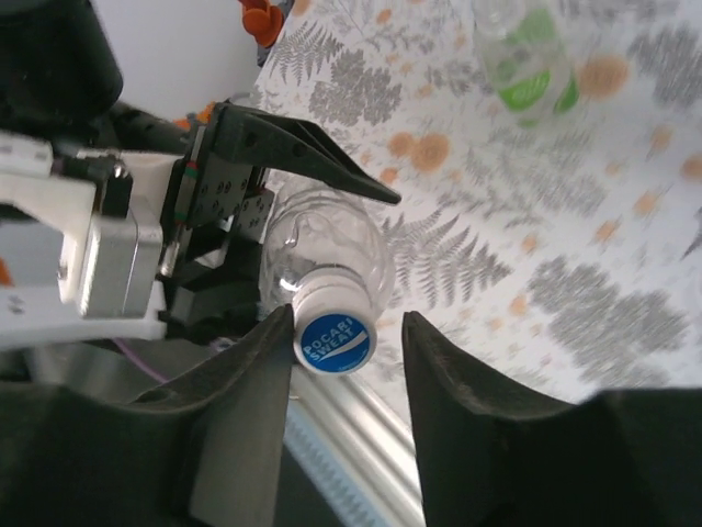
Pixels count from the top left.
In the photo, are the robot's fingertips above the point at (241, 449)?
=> Yes
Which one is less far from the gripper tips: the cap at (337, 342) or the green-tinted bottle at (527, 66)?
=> The cap
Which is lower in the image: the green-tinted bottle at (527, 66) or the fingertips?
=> The fingertips
